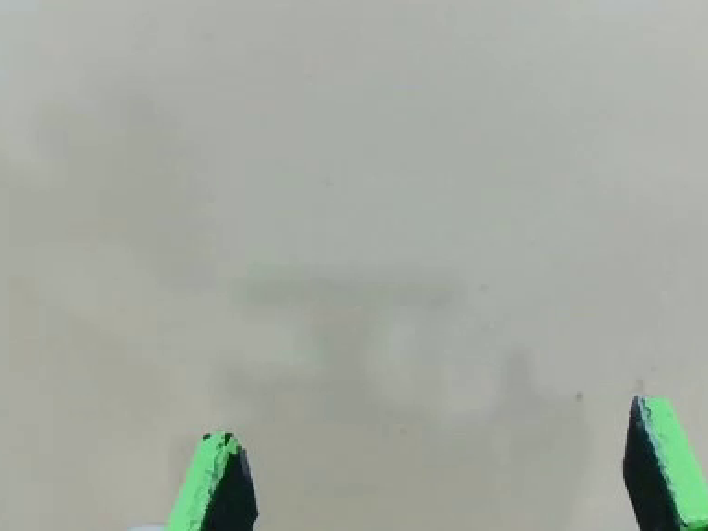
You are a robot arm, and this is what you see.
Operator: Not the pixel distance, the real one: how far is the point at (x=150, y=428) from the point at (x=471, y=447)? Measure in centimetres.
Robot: I get 12.7 centimetres.
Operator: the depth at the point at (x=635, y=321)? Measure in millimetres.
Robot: Approximately 270 millimetres.
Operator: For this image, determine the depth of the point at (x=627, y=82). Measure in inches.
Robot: 11.1 inches from the camera.
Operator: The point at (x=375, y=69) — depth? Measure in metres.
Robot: Somewhere near 0.273 metres.
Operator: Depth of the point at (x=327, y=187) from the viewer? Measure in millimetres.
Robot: 266 millimetres from the camera.
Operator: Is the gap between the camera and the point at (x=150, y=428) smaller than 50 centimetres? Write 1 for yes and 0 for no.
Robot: 1
